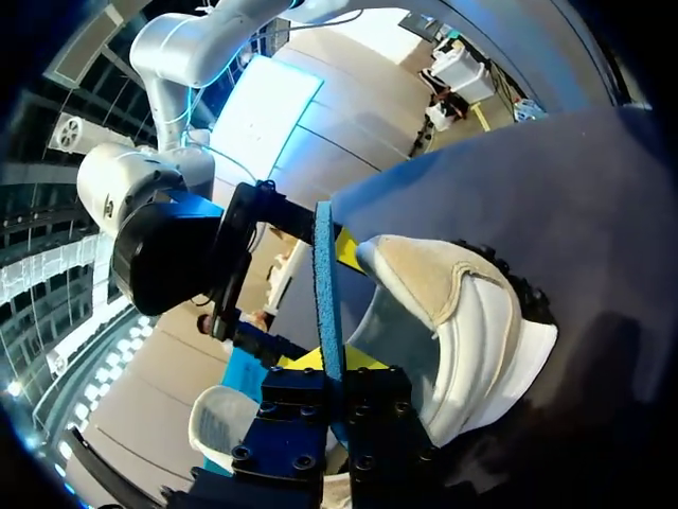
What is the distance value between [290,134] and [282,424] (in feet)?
6.221

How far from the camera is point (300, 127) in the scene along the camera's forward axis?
1796 mm

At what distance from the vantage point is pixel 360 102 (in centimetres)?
188.1

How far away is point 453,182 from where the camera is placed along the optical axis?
0.241 m

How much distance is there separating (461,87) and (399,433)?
232.0cm

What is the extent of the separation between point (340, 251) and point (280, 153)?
1.801 metres

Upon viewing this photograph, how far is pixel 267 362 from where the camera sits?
0.157 metres

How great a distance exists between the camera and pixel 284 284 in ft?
5.872

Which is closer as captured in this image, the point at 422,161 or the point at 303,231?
the point at 303,231

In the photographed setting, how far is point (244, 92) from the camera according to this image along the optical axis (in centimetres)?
132.1

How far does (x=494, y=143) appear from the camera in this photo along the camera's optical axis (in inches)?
7.42

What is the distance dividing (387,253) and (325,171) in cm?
209.0

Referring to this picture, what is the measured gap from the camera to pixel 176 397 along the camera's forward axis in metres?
1.414

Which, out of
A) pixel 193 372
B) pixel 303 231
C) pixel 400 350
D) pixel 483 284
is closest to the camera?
pixel 483 284

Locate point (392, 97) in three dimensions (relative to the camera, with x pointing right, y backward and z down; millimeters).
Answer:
(617, -1961, -1812)

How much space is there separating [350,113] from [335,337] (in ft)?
7.646

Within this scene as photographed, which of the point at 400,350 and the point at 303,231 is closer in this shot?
the point at 400,350

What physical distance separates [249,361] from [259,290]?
1913 mm

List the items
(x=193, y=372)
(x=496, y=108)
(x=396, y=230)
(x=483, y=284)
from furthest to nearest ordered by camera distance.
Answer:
1. (x=193, y=372)
2. (x=496, y=108)
3. (x=396, y=230)
4. (x=483, y=284)

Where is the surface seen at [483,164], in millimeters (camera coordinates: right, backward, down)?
(167, -199, -108)

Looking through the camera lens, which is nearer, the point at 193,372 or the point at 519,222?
the point at 519,222

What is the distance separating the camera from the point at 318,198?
2082mm

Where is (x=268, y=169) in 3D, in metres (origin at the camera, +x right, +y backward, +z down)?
(-0.573, -1.708, -0.758)
